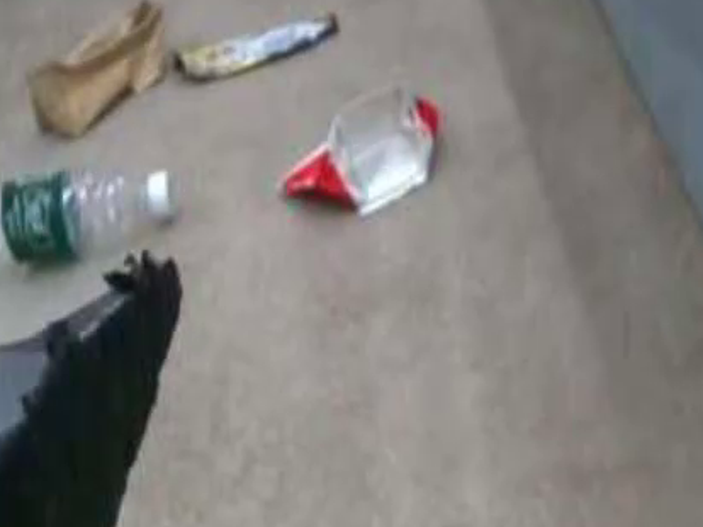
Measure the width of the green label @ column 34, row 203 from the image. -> 55 millimeters
